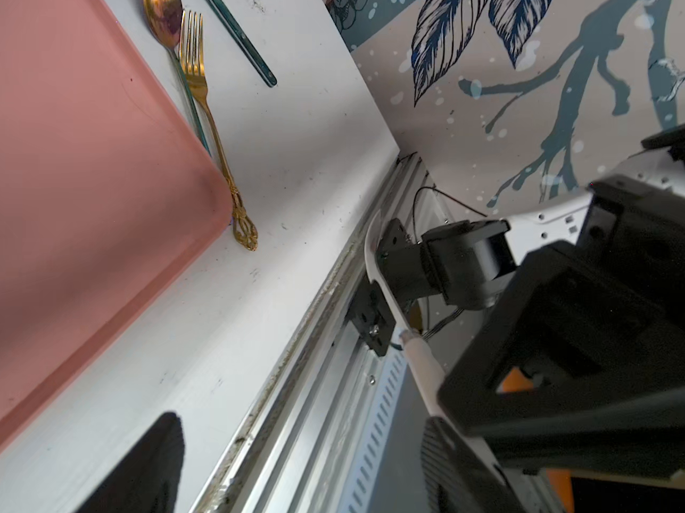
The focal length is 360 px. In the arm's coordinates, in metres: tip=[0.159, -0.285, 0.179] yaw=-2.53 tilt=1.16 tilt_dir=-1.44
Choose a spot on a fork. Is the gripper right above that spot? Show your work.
Fork: at (192, 44)
Spot straight below the gripper: (85, 426)
Gap right in the image ≈ 0.011 m
Gap up in the image ≈ 0.295 m
Image right, in the arm's axes = (cos(yaw), sin(yaw)) = (cos(-2.53), sin(-2.53)) = (-0.819, -0.574)
Image up, in the arm's axes = (-sin(yaw), cos(yaw)) = (0.574, -0.819)
Move = gap right · image right + gap up · image up = 0.011 · (-0.819, -0.574) + 0.295 · (0.574, -0.819) = (0.160, -0.248) m
Goal = tip + move = (0.159, -0.285) + (0.160, -0.248) = (0.319, -0.533) m
Length of the move = √(0.160² + (-0.248)²) = 0.295 m
Lined up (within 0.02 m)? 0.295 ≥ 0.02, so no
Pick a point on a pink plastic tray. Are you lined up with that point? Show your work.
Pink plastic tray: at (15, 195)
Spot straight below the gripper: (85, 426)
Gap right in the image ≈ -0.067 m
Gap up in the image ≈ 0.110 m
Image right, in the arm's axes = (cos(yaw), sin(yaw)) = (cos(-2.53), sin(-2.53)) = (-0.819, -0.574)
Image up, in the arm's axes = (-sin(yaw), cos(yaw)) = (0.574, -0.819)
Move = gap right · image right + gap up · image up = -0.067 · (-0.819, -0.574) + 0.110 · (0.574, -0.819) = (0.118, -0.052) m
Goal = tip + move = (0.159, -0.285) + (0.118, -0.052) = (0.277, -0.337) m
Length of the move = √(0.118² + (-0.052)²) = 0.129 m
Lined up (within 0.02 m)? 0.129 ≥ 0.02, so no
